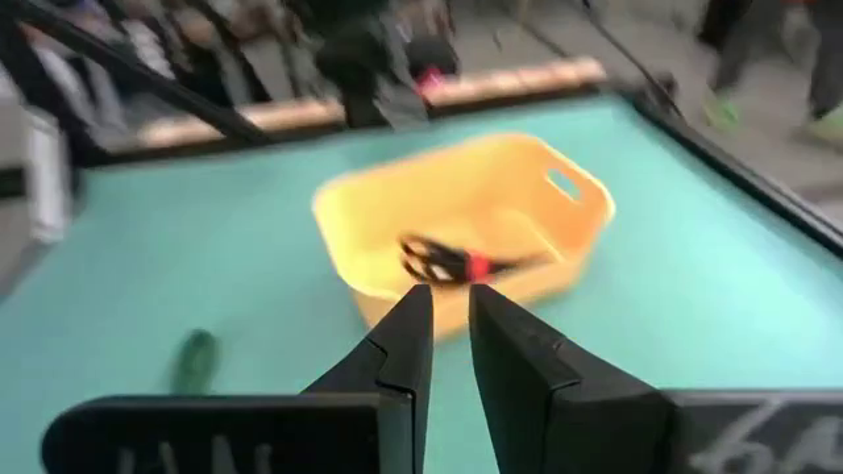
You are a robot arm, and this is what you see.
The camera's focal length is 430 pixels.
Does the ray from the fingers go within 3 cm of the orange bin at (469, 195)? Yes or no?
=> No.
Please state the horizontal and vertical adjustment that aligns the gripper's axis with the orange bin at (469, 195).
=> 3.7 cm to the right; 5.6 cm down.
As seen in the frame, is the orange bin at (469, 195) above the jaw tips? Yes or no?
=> Yes.
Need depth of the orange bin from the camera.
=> 41.2 cm.
